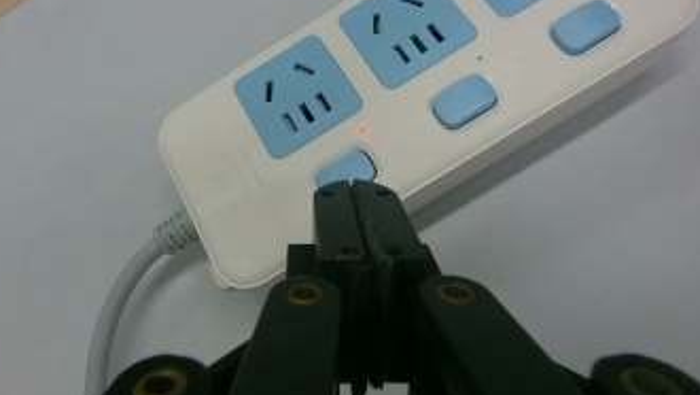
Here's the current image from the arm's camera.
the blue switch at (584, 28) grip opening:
0.5 inches.
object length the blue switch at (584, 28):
0.7 inches.
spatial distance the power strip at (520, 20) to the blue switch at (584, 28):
0.7 inches.
